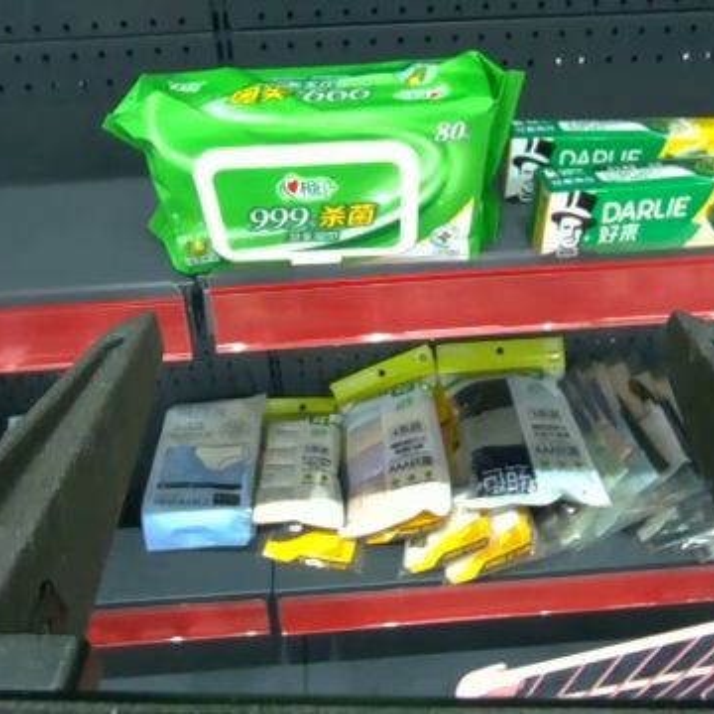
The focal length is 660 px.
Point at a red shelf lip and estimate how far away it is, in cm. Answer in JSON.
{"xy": [552, 296], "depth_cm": 40.4}
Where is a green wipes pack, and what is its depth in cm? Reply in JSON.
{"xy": [324, 165], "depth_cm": 32.9}
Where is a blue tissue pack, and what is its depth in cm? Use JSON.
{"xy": [199, 492], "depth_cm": 72.7}
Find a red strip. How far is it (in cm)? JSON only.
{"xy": [0, 340], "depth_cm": 38.7}
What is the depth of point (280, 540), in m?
0.73
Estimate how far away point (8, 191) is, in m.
0.48
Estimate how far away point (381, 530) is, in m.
0.71
